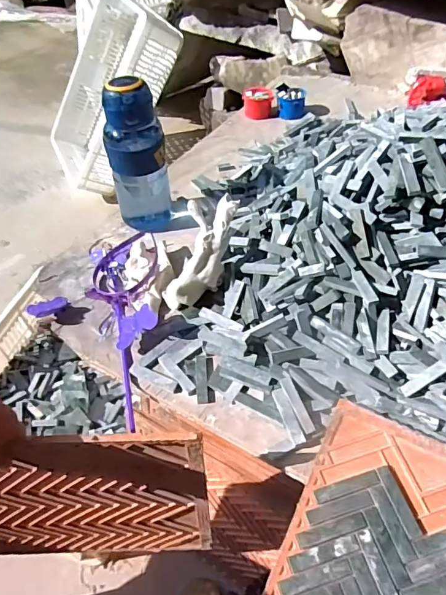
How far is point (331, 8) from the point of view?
3.711 feet

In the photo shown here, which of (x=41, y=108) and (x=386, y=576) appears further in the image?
(x=41, y=108)

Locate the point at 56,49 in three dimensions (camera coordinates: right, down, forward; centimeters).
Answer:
(-83.5, -123.9, 223.1)

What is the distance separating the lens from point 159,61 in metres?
1.27

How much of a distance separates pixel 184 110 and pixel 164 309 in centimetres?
155.4

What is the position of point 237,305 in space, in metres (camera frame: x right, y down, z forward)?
(0.019, 0.010, 0.602)

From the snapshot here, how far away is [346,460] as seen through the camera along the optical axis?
46.0 centimetres

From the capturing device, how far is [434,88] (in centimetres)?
92.9

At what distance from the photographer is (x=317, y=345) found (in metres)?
0.54

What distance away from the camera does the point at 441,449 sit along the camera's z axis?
456 millimetres

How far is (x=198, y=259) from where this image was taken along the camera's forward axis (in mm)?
583

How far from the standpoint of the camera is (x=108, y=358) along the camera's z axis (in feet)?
1.90

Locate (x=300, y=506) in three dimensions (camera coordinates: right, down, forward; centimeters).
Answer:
(7.3, 19.8, 43.9)

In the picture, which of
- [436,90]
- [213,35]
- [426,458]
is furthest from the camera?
[213,35]

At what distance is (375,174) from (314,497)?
367 mm

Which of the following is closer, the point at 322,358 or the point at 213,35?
the point at 322,358

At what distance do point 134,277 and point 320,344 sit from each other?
26.8cm

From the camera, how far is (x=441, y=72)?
36.80 inches

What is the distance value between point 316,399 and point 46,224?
1066 mm

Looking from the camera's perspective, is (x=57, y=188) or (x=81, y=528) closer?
(x=81, y=528)

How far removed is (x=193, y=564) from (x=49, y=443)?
0.56m

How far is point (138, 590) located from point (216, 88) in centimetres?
126.9

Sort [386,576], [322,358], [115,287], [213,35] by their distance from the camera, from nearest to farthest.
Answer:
[386,576] → [322,358] → [115,287] → [213,35]
